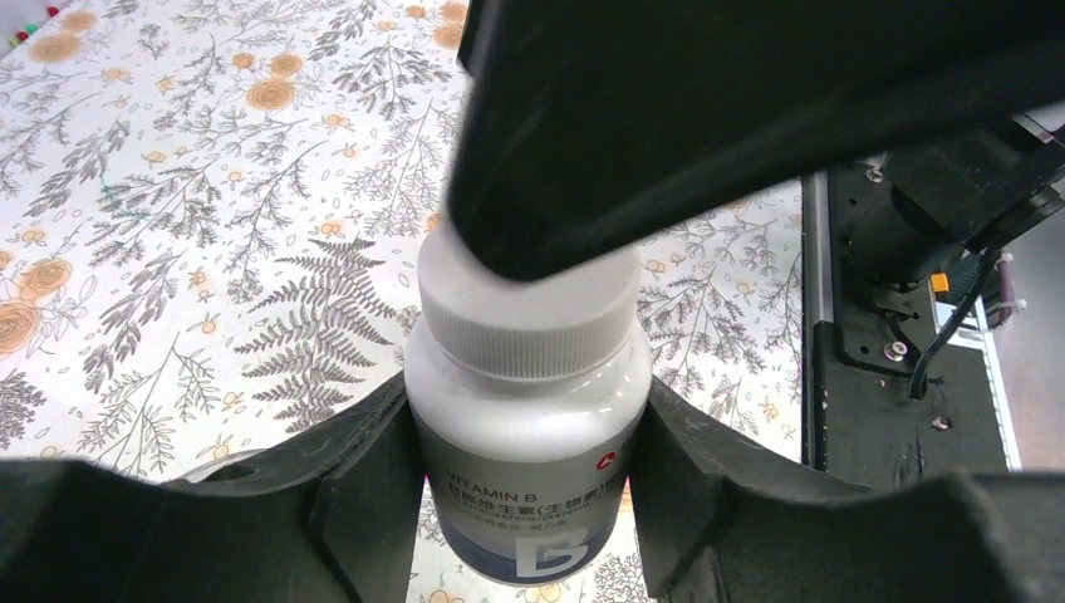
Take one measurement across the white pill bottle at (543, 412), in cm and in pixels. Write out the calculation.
Real size ≈ 4.2 cm
Edge pixels: (408, 395), (635, 425)
Apparent size = √((635 - 408)² + (425 - 395)²) = 229 px
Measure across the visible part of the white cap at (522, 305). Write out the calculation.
Real size ≈ 3.5 cm
Edge pixels: (420, 291), (633, 321)
Apparent size = √((633 - 420)² + (321 - 291)²) = 215 px
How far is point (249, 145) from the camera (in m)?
0.440
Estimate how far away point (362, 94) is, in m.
0.479
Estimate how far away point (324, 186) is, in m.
0.424
